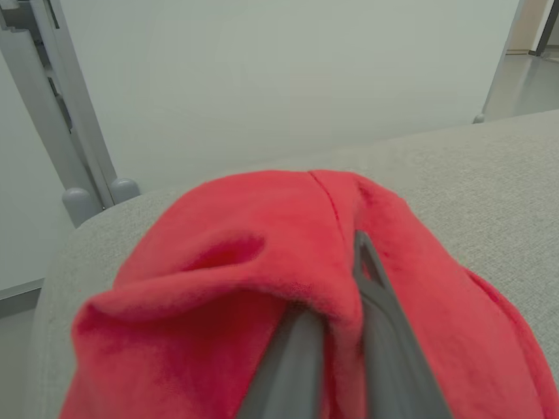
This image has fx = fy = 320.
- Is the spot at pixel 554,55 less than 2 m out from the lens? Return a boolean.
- false
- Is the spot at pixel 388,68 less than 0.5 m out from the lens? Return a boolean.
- false
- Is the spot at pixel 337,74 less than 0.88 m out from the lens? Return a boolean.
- true
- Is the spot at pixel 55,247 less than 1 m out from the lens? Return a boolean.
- true
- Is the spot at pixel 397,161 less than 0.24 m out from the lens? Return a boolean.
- false
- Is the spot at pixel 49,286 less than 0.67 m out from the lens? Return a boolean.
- true
